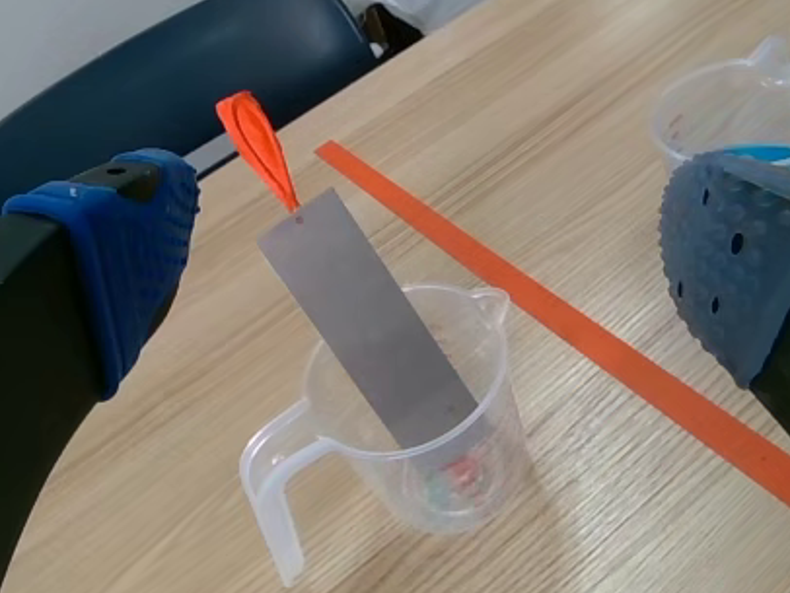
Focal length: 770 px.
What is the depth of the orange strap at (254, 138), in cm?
34.4
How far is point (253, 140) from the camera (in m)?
0.335
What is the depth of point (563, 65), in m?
0.622
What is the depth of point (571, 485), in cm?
34.9
